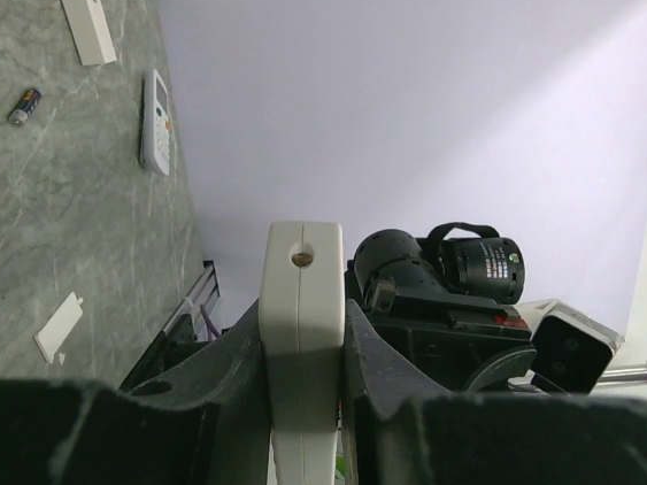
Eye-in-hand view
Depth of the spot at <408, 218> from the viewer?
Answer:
It's 837 mm away.
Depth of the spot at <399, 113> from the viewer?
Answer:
It's 771 mm away.
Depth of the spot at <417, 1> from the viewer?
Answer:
It's 719 mm away.
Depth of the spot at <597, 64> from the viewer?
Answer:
It's 773 mm away.
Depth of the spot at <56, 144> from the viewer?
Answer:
It's 382 mm away.
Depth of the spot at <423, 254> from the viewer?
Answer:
It's 341 mm away.
